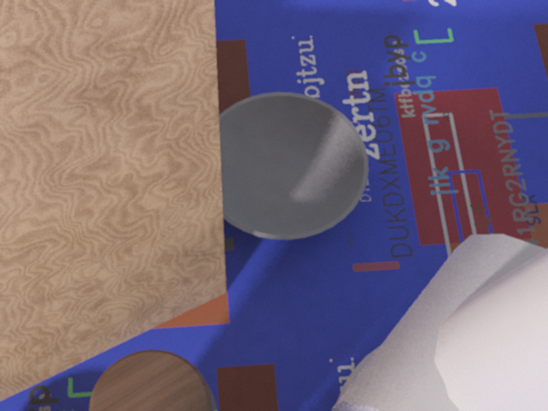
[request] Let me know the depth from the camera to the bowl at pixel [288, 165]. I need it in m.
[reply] 0.721m.
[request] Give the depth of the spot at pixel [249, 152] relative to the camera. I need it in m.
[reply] 0.724m.
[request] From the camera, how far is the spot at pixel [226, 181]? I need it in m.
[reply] 0.708m.
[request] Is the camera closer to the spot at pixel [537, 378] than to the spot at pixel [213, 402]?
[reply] Yes.
